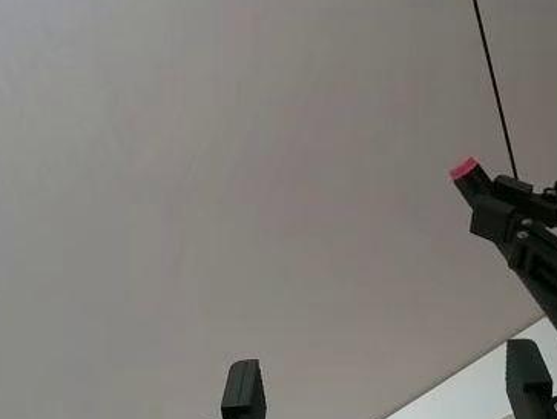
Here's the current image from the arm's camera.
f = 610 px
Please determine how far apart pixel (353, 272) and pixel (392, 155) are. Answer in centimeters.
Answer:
10.4 centimeters
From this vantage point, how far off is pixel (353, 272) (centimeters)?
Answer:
51.4 centimeters
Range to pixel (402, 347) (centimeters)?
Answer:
54.5 centimeters
